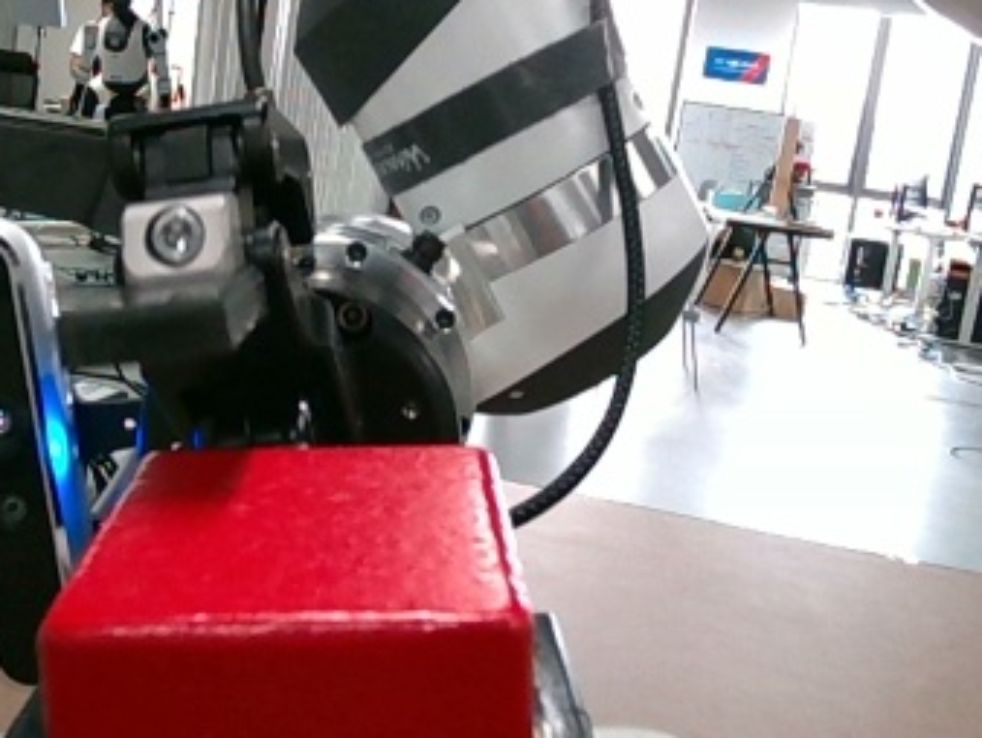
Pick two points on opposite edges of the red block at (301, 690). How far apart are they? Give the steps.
True span ≈ 4.8 cm
Endpoints: (42, 690), (530, 690)
Span in pixels = 530 - 42 = 488 px
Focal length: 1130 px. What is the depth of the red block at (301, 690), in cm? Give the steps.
Distance = focal length × true span / span in pixels = 1130 × 4.8 / 488 = 11.1 cm
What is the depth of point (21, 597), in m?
0.20
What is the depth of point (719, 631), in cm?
105.1
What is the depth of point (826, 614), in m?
1.13
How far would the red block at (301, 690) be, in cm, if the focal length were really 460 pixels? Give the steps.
Distance = focal length × true span / span in pixels = 460 × 4.8 / 488 = 4.5 cm
